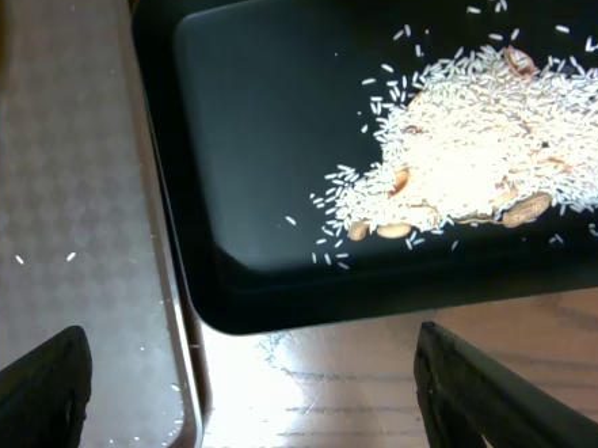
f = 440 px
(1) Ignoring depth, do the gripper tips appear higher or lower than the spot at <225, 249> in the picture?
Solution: lower
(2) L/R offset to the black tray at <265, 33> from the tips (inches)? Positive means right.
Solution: 0.4
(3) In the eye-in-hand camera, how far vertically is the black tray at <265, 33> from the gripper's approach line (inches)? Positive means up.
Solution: 2.2
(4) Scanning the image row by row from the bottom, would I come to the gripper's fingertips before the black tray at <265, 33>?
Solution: yes
